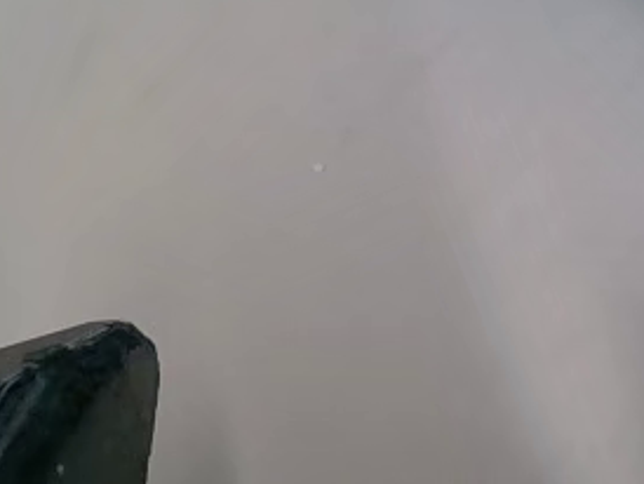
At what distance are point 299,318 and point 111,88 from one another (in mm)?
79

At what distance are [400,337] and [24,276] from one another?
8.2cm

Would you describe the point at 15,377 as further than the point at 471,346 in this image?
No

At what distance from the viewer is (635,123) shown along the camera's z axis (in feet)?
0.565

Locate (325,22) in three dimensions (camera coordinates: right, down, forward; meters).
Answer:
(0.001, -0.049, 0.209)

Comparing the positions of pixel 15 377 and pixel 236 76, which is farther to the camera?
pixel 236 76

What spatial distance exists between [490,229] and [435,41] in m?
0.049

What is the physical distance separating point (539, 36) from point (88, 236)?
102mm

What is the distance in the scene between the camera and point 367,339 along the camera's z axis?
16.6cm

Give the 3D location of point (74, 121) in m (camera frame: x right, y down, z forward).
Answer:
(-0.055, -0.027, 0.216)

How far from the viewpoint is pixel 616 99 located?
176 millimetres

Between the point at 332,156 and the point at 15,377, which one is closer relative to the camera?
the point at 15,377

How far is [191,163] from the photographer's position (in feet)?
0.656

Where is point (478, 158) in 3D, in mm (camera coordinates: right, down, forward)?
(31, -16, 179)

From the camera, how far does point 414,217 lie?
0.581ft

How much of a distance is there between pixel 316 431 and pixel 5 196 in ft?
0.309

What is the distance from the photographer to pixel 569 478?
143 millimetres

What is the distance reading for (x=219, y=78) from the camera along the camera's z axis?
0.210 metres

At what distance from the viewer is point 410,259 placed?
17.3cm

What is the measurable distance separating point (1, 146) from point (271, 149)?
66mm

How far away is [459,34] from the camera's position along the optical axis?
196 millimetres
